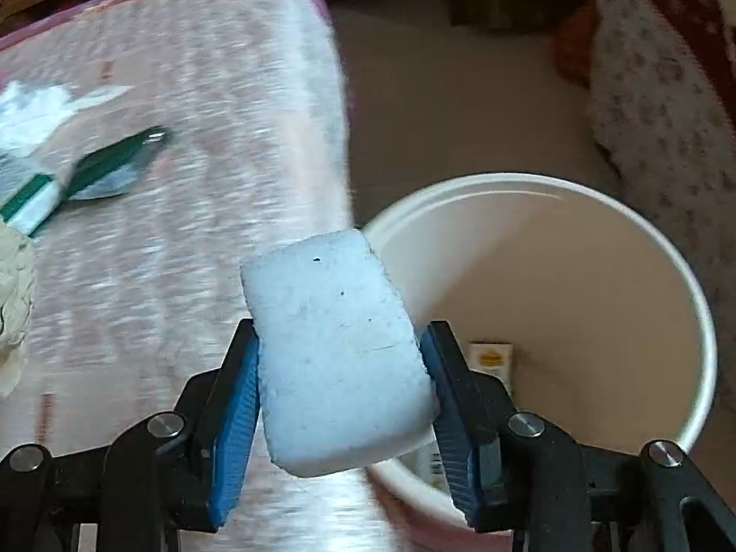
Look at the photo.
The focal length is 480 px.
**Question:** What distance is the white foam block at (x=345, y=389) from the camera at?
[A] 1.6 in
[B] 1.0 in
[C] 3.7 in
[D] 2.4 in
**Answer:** [C] 3.7 in

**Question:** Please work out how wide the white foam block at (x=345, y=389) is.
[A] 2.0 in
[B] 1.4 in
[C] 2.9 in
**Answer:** [B] 1.4 in

